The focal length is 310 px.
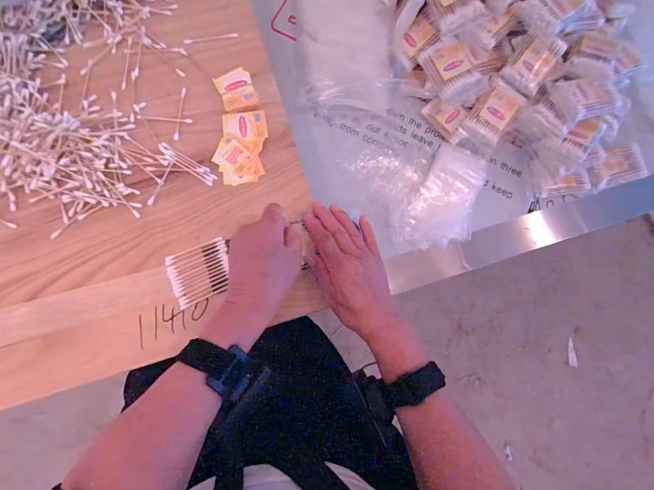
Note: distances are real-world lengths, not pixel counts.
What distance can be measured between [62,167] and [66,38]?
0.179m

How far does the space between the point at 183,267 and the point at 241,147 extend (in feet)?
0.539

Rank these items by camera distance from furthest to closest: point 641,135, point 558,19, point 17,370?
point 641,135 > point 558,19 > point 17,370

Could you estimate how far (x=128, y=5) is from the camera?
0.401 metres

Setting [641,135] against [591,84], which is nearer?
[591,84]

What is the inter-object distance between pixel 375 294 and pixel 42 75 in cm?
49.5

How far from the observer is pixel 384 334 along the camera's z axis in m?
0.316

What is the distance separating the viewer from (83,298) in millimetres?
362

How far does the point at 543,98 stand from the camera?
418mm

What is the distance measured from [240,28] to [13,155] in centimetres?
31.6

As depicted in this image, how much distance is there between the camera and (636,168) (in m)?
0.437

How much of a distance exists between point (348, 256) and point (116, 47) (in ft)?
1.335

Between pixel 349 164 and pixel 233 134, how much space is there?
0.166 m

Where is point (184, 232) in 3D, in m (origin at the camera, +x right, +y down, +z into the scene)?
(-0.175, -0.015, 0.376)

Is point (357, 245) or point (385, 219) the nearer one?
point (357, 245)

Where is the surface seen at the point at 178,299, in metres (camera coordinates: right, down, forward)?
(-0.174, 0.064, 0.358)

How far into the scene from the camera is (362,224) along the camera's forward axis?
0.393m

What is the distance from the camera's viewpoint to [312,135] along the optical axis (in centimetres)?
45.1

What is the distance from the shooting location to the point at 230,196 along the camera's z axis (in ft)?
1.260

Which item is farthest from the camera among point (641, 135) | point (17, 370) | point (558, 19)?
point (641, 135)

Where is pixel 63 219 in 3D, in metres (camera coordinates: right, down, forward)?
(-0.317, -0.031, 0.369)

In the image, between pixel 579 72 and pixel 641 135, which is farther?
pixel 641 135

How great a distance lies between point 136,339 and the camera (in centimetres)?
35.3
